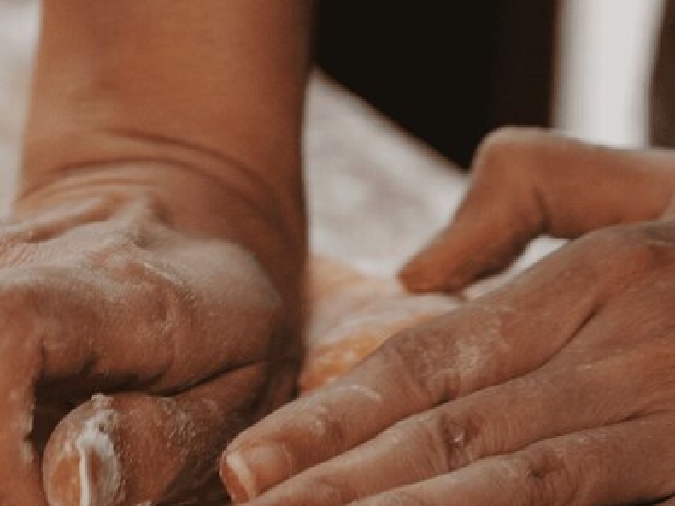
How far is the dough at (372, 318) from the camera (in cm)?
93.1
